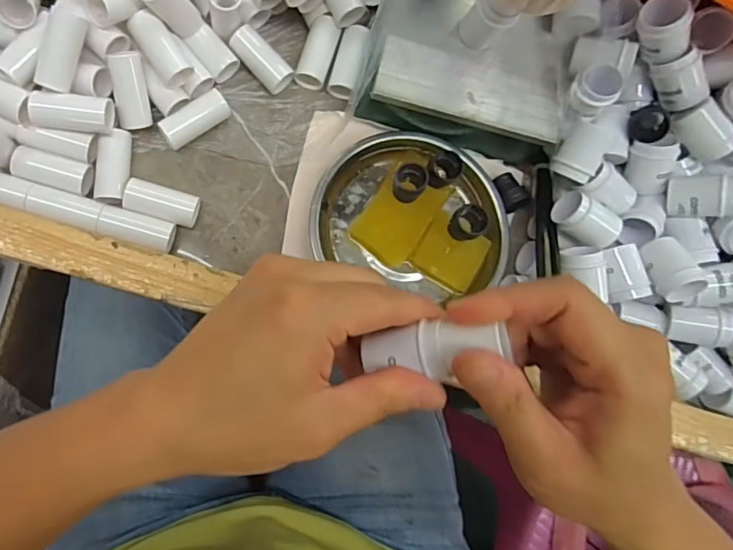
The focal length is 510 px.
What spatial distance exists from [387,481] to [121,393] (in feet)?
0.979

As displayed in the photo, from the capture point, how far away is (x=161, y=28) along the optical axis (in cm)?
29.7

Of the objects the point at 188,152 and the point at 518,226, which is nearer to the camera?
the point at 188,152

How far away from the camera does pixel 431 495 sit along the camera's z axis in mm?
453

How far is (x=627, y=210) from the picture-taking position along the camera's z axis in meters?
0.357

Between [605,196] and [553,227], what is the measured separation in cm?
3.7

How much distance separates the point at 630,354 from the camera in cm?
20.2

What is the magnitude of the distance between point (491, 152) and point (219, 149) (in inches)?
7.64

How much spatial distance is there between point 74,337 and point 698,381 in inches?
19.41

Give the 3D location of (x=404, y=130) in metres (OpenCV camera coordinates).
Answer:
(0.024, -0.100, 0.353)

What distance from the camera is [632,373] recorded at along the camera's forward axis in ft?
0.650

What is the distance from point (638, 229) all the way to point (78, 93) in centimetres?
36.7

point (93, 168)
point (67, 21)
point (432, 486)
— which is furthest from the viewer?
point (432, 486)

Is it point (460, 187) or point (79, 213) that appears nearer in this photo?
point (79, 213)

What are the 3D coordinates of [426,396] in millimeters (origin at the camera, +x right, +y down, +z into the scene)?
(22, 48, 212)

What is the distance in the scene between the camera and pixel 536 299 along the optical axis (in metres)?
0.202

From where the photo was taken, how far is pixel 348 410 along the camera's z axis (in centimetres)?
19.6

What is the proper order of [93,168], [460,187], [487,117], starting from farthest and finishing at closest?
[460,187] → [487,117] → [93,168]

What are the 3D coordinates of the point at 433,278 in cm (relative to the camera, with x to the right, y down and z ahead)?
(4.1, 0.1, 35.3)

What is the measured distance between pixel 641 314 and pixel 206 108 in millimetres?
322

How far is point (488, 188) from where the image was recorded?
14.39 inches

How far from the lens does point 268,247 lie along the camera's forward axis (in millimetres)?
338

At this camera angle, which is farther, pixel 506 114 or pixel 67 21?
pixel 506 114
